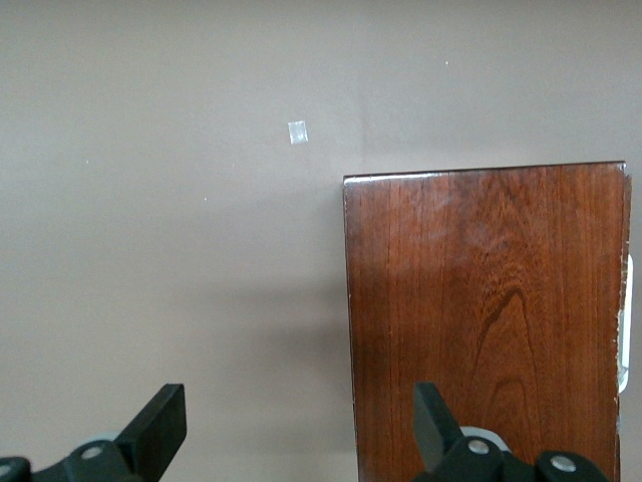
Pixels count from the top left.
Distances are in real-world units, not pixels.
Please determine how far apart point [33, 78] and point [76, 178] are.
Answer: 151 mm
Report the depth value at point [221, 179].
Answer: 568 mm
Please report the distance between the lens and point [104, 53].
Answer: 550 mm
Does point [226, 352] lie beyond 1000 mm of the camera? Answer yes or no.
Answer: no
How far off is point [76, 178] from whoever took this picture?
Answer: 574 mm
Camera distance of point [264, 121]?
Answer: 556 mm
